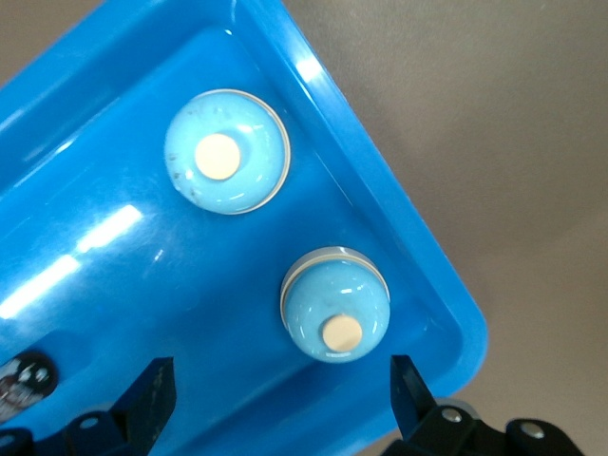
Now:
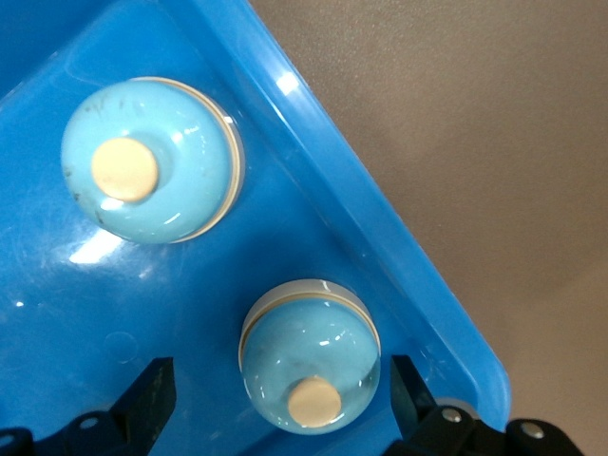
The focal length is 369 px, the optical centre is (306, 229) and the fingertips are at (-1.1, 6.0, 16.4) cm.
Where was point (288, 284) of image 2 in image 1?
[319, 250]
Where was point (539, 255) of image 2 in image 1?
[515, 233]
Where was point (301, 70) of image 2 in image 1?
[336, 86]
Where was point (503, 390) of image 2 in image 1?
[484, 340]
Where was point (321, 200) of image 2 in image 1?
[350, 186]
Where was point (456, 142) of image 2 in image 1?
[452, 144]
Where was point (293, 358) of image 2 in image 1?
[326, 301]
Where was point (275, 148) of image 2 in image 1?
[315, 145]
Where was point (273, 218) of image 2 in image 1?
[310, 198]
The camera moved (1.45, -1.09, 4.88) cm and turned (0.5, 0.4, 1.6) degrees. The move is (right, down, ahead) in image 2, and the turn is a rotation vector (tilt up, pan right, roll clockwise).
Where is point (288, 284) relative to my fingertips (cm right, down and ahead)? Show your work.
Match in image 1: (319, 250)
Lens distortion: small
Corrected for the turn = (319, 250) rotated by (-0.5, -0.4, -1.6) degrees = (317, 253)
Parallax in y = 253 - 284 = -31 px
Pixels from centre = 253 - 229 = 24 px
Depth = (focal length × move down - pixels from centre × move ahead) / parallax = (369 × (-1.09) - 24 × 4.88) / (-31) = (-402.21 - 117.12) / (-31) = -519.33 / (-31) = 16.8 cm
Right of the camera = (x - centre x) × depth / focal length = (288 - 306) × 16.8 / 369 = -0.8 cm
Down from the camera = (y - centre y) × depth / focal length = (284 - 229) × 16.8 / 369 = 2.5 cm
From the fingertips = (right, down, depth) - fingertips = (-0.8, 2.5, 16.8) - (-1.1, 6.0, 16.4) = (0.3, -3.5, 0.4) cm
Would closing now pinch that exact spot? no
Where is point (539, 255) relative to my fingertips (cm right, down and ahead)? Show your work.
Match in image 1: (515, 233)
Lens distortion: small
Corrected for the turn = (515, 233) rotated by (-0.5, -0.4, -1.6) degrees = (512, 230)
Parallax in x = 512 - 539 = -27 px
Pixels from centre = 512 - 306 = 206 px
Depth = (focal length × move right - pixels from centre × move ahead) / parallax = (369 × 1.45 - 206 × 4.88) / (-27) = (535.05 - 1005.28) / (-27) = -470.23 / (-27) = 17.4 cm
Right of the camera = (x - centre x) × depth / focal length = (539 - 306) × 17.4 / 369 = 11.0 cm
Down from the camera = (y - centre y) × depth / focal length = (255 - 229) × 17.4 / 369 = 1.2 cm
From the fingertips = (right, down, depth) - fingertips = (11.0, 1.2, 17.4) - (-1.1, 6.0, 16.4) = (12.1, -4.8, 1.0) cm
Would closing now pinch that exact spot? no
